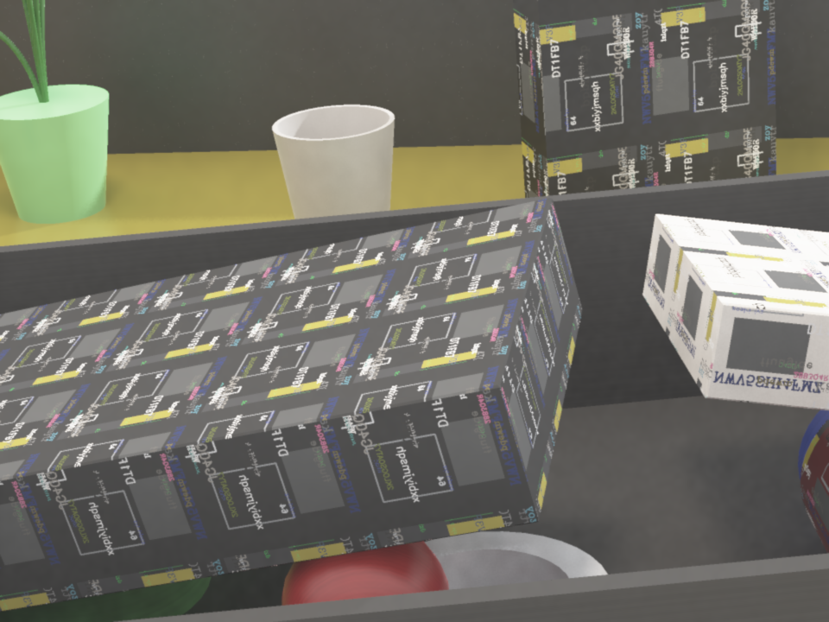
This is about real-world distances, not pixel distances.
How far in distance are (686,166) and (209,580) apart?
0.547 meters

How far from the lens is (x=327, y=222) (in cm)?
97.2

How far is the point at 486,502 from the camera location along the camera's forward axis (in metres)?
0.691

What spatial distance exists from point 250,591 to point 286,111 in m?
0.705

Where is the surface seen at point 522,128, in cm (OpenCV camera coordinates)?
(7.4, -12.6, 130.8)

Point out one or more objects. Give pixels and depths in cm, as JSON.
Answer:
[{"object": "cup", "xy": [337, 161], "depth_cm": 121.8}]

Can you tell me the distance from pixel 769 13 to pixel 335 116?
0.977ft

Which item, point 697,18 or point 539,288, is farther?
point 697,18

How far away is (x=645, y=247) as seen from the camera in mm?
986

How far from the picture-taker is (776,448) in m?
0.953

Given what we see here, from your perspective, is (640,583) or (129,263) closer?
(640,583)

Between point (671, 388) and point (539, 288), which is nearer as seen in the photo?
point (539, 288)

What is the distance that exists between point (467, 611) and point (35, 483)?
0.196 metres

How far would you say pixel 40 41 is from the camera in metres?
1.373

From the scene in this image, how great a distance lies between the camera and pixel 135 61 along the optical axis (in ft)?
4.966

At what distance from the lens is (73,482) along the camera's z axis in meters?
0.716

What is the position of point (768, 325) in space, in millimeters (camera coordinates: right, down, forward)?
(142, 6, 760)

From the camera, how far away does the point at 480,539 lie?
841 millimetres
